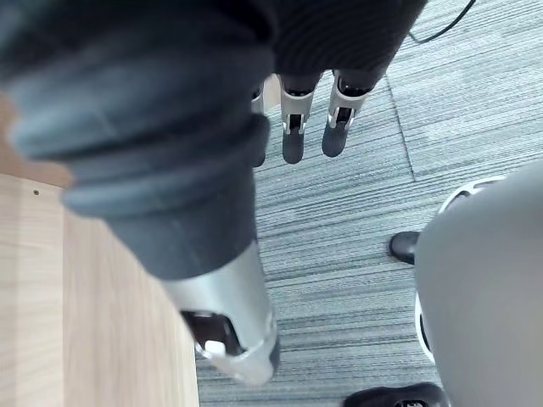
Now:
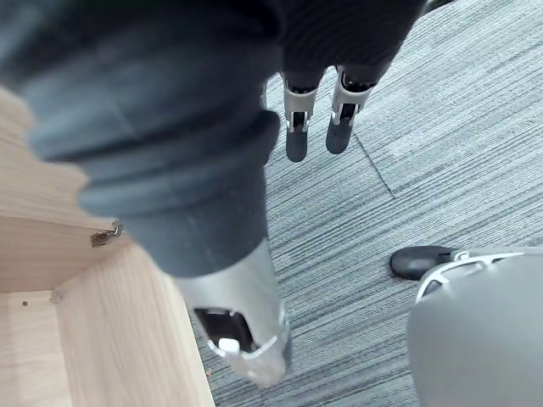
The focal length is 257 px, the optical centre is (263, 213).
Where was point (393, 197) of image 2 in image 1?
[413, 179]
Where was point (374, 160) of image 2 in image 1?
[406, 138]
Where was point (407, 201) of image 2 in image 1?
[426, 187]
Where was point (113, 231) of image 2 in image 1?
hidden
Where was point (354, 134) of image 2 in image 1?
[394, 107]
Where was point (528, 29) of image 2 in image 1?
out of view
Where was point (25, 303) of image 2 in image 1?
[36, 192]
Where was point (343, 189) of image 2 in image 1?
[366, 160]
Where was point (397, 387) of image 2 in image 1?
[362, 352]
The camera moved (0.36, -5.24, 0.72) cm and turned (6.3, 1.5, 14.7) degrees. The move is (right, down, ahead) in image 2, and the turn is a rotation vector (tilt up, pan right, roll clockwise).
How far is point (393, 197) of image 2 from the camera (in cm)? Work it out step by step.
Match in image 1: (413, 179)
Lens distortion: small
Without the rotation = (413, 179) rotated by (-6.3, -1.5, -14.7) degrees = (392, 173)
Disparity in y = 173 − 197 = -24 px
Pixels from centre = 173 − 213 = -40 px
Depth = (focal length × move down − pixels from centre × move ahead) / disparity = (257 × (-5.24) − (-40) × 0.72) / (-24) = (-1346.68 − (-28.8)) / (-24) = -1317.88 / (-24) = 54.9 cm
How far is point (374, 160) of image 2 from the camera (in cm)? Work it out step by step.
Match in image 1: (406, 138)
Lens distortion: small
Without the rotation = (406, 138) rotated by (-6.3, -1.5, -14.7) degrees = (374, 137)
Disparity in y = 137 − 160 = -23 px
Pixels from centre = 137 − 213 = -76 px
Depth = (focal length × move down − pixels from centre × move ahead) / disparity = (257 × (-5.24) − (-76) × 0.72) / (-23) = (-1346.68 − (-54.72)) / (-23) = -1291.96 / (-23) = 56.2 cm
